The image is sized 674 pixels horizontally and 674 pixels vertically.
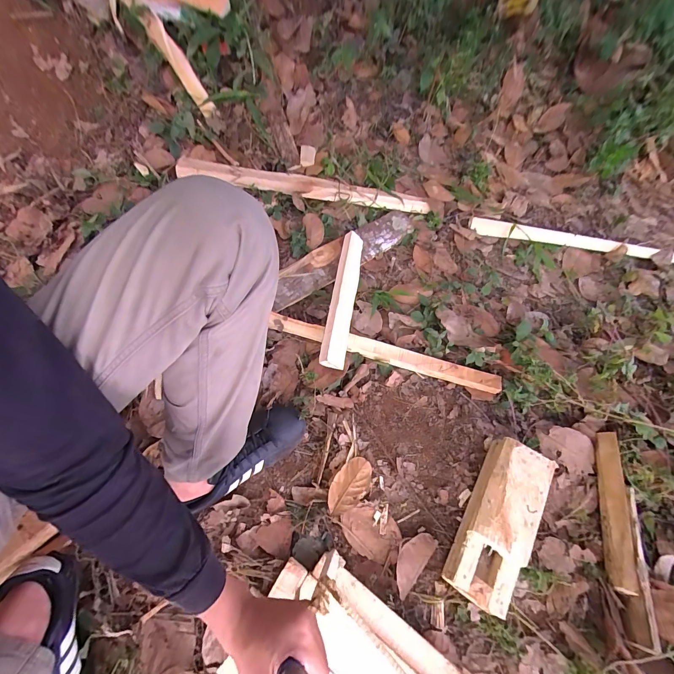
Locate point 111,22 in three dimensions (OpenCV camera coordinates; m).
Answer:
(-0.518, -0.723, 0.753)

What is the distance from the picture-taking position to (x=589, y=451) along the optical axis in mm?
656

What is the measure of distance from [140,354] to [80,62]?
91.5 centimetres

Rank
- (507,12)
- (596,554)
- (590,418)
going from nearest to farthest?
(596,554) → (590,418) → (507,12)

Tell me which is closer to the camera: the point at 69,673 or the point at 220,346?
the point at 220,346

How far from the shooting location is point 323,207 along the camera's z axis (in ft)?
2.787

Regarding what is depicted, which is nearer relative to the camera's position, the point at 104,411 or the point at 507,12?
the point at 104,411

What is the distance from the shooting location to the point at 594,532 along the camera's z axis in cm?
59.0

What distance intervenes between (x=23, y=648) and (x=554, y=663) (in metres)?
0.727

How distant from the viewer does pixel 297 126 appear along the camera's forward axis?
900 mm

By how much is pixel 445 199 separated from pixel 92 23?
935mm

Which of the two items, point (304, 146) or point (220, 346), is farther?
point (304, 146)

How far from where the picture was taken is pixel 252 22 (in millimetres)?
883

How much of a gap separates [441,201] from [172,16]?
0.789 metres

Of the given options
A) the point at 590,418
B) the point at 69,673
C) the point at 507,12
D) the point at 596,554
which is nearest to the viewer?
the point at 69,673

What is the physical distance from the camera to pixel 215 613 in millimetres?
339

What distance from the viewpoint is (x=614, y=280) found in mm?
842

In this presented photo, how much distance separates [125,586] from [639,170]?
1562mm

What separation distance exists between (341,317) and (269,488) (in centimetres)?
35.7

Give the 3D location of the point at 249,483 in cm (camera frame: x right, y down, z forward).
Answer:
(-16.1, 26.9, 60.4)

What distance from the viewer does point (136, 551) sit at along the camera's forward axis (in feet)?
1.039

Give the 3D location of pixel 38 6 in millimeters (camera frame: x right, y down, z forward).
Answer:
(-659, -729, 722)

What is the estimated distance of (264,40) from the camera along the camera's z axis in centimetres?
85.3
